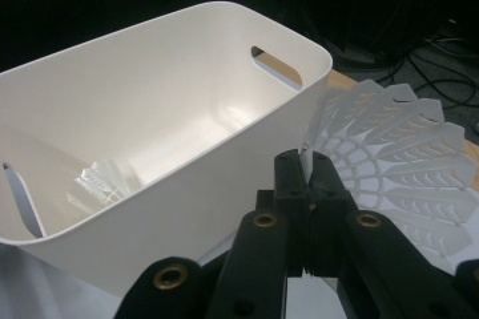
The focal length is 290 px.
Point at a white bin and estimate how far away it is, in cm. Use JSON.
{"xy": [156, 99], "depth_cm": 34.1}
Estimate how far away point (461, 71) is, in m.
1.555
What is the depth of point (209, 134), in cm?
39.1
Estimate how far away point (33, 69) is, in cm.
24.5
